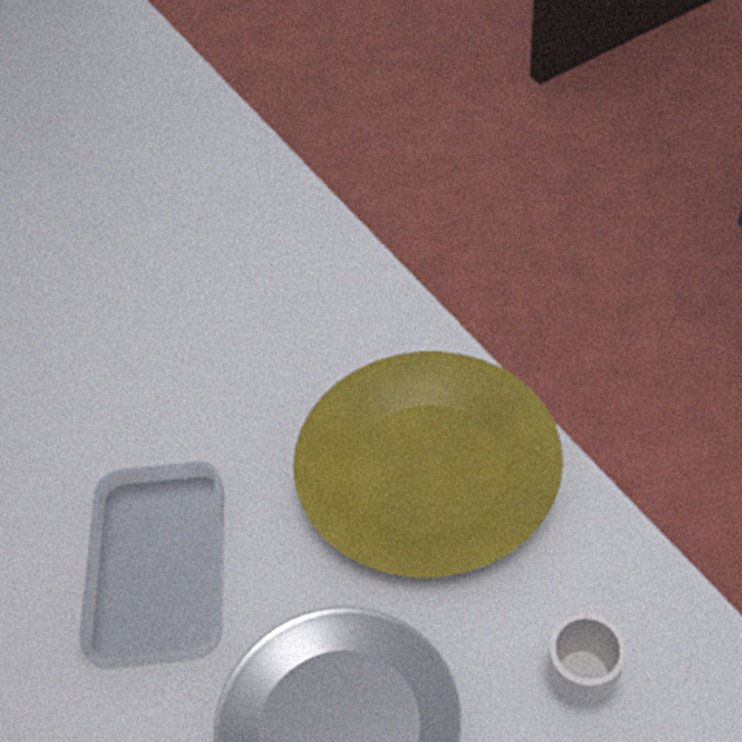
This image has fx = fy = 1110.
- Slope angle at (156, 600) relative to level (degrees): 0
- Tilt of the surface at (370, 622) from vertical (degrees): 67
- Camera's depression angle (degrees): 52
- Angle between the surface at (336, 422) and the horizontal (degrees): 20
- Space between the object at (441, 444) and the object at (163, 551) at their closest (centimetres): 5.6
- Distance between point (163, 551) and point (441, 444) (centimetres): 22.8
